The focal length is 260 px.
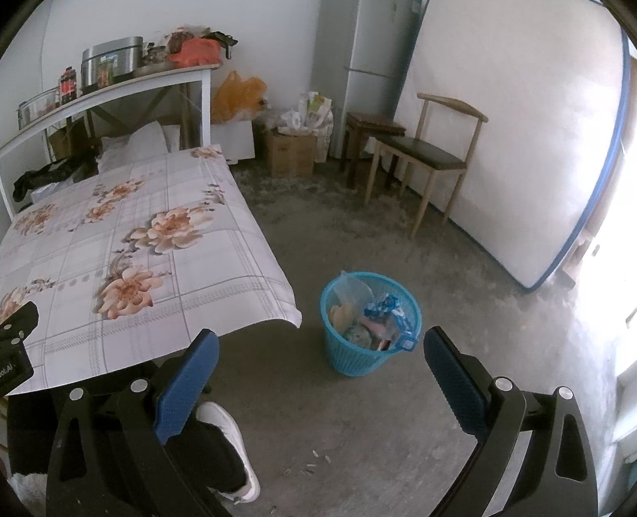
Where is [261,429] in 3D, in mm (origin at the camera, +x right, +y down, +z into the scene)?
(-143, 425, 522)

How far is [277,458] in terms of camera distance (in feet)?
1.536

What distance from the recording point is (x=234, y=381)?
2.007ft

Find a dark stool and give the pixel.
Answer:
[369, 135]

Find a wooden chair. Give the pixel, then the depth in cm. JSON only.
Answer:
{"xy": [431, 156], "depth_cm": 101.3}

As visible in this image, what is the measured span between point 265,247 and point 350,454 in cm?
54.1

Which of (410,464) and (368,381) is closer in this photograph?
(410,464)

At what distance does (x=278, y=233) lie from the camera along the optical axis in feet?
3.676

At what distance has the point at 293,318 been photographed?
0.272 metres

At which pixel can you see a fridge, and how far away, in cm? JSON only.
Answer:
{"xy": [365, 52], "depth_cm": 131.7}

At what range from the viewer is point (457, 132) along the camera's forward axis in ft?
3.735

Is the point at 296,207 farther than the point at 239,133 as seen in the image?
No

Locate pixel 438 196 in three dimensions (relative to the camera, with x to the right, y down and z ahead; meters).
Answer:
(0.740, -0.384, 1.419)

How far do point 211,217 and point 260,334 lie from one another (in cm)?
48.6

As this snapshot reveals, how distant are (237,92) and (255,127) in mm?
301

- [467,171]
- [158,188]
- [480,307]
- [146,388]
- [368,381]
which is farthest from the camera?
[467,171]

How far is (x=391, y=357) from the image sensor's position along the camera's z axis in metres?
0.717

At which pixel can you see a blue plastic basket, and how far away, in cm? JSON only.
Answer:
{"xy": [371, 354], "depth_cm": 50.6}

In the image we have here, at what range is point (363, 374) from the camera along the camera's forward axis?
0.663 m

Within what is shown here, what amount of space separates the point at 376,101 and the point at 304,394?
6.209ft

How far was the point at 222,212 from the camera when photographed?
1.198ft
